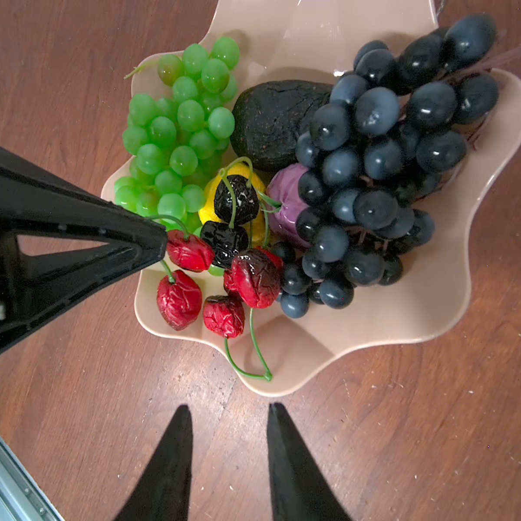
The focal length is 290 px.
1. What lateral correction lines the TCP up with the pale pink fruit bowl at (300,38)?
Should be 5.2 cm to the right.
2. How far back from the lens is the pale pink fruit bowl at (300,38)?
Roughly 20.7 cm from the viewpoint.
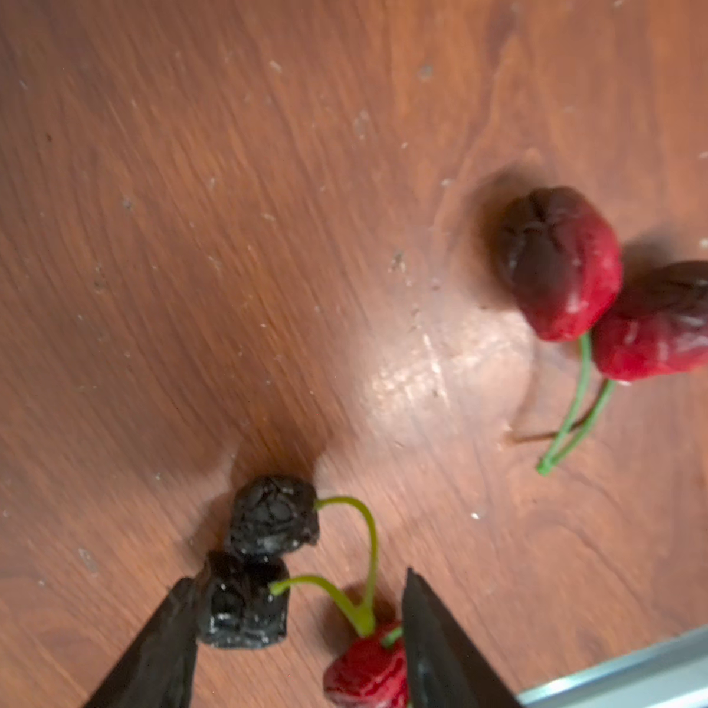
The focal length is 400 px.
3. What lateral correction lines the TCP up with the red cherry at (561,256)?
Should be 5.8 cm to the right.
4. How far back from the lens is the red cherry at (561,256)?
Roughly 8.8 cm from the viewpoint.
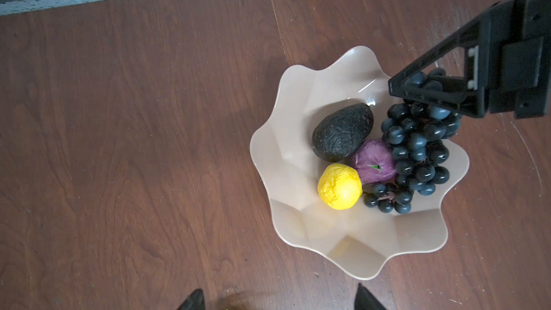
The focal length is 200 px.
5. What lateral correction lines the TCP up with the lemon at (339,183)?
Should be 7.2 cm to the right.
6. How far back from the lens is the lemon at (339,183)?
Roughly 24.5 cm from the viewpoint.
